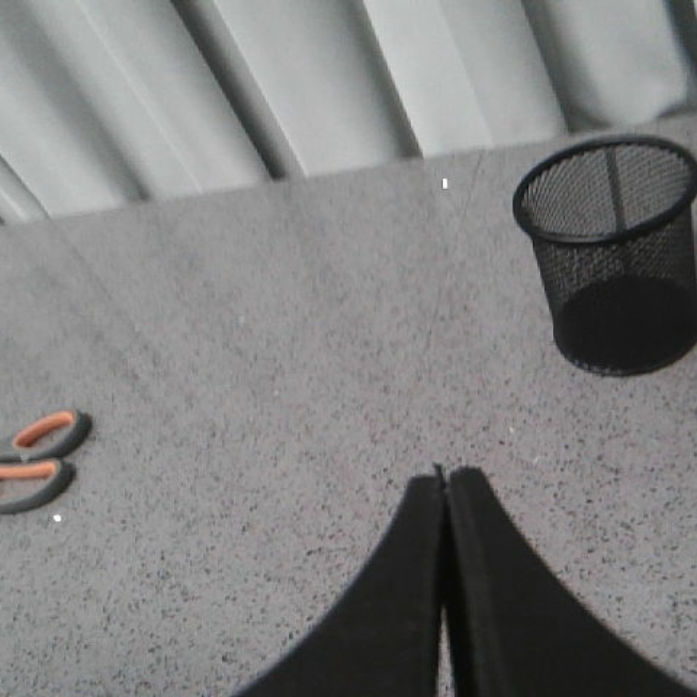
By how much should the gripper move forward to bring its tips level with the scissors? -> 0.31 metres.
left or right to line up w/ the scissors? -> Left.
